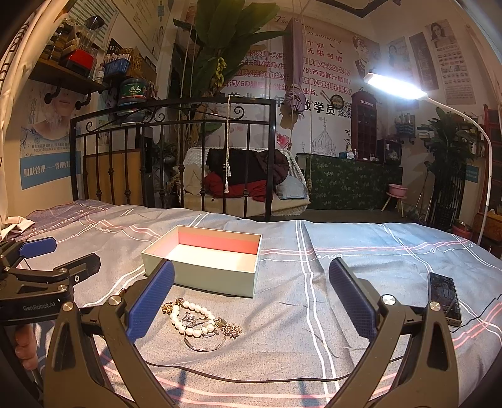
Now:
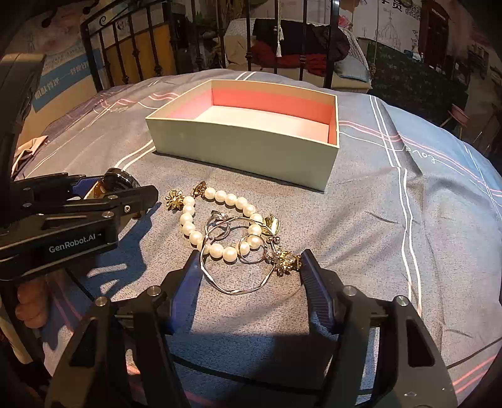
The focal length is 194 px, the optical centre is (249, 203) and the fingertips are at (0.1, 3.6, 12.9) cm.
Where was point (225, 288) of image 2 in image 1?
[195, 348]
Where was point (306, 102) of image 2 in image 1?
[240, 241]
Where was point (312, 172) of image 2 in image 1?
[243, 288]
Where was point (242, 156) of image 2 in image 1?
[203, 282]
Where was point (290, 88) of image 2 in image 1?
[229, 233]
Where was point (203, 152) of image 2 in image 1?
[179, 279]
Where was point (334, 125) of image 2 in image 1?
[258, 257]
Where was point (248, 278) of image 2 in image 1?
[208, 343]
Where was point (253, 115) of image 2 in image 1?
[205, 253]
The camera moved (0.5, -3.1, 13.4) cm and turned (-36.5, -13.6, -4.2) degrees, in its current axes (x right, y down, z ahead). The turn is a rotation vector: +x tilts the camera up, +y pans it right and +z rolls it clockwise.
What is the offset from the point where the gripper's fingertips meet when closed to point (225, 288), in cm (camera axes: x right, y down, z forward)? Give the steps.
Same point in image 1: (195, 348)
Lens distortion: too large to triangulate
Depth by eye ≈ 11.0 cm
Right of the camera ≈ -1.5 cm
Down from the camera ≈ 5.2 cm
Offset = (right, down, depth) − fingertips = (-1.5, 5.2, 11.0) − (0.1, 3.6, 12.9) = (-1.6, 1.6, -1.9) cm
Is that point where the fingertips would close? maybe
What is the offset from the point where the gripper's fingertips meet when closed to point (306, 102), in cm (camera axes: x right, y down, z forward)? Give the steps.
Same point in image 1: (240, 241)
Lens distortion: too large to triangulate
Depth by eye ≈ 24.1 cm
Right of the camera ≈ 8.1 cm
Down from the camera ≈ -14.4 cm
Offset = (right, down, depth) − fingertips = (8.1, -14.4, 24.1) − (0.1, 3.6, 12.9) = (8.0, -18.0, 11.2) cm
Is that point where the fingertips would close? no
